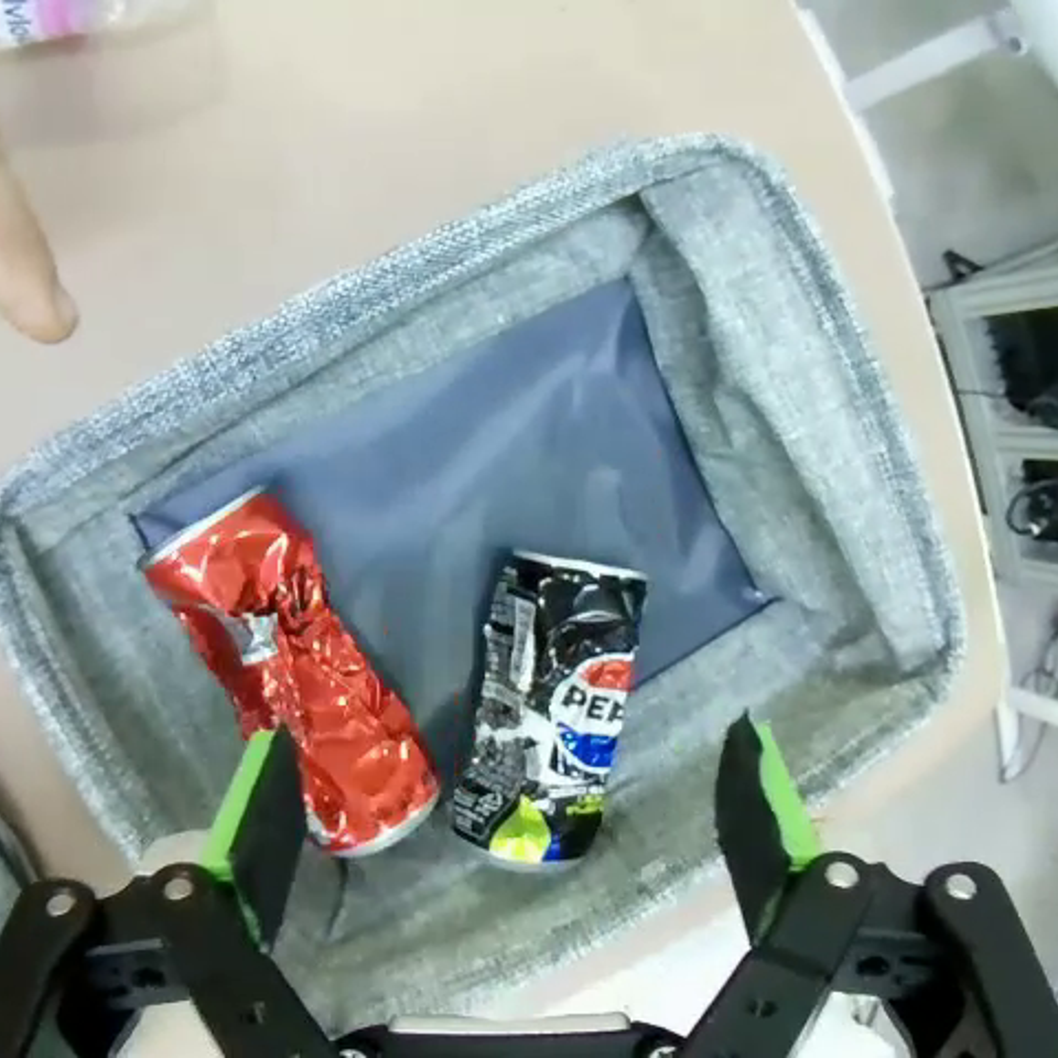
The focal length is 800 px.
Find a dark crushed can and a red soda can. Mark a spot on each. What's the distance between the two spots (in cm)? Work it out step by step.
Dark crushed can: pixel (554, 704), depth: about 27.1 cm
Red soda can: pixel (289, 673), depth: about 25.3 cm
Gap in the image plane: about 8.9 cm
Depth gap = 27.1 - 25.3 = 1.8 cm
Total distance = sqrt(gap in the image plane^2 + depth gap^2) = sqrt(8.9^2 + 1.8^2) = 9.1 cm
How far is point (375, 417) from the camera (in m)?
0.284
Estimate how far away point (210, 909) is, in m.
0.097
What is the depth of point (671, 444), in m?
0.313
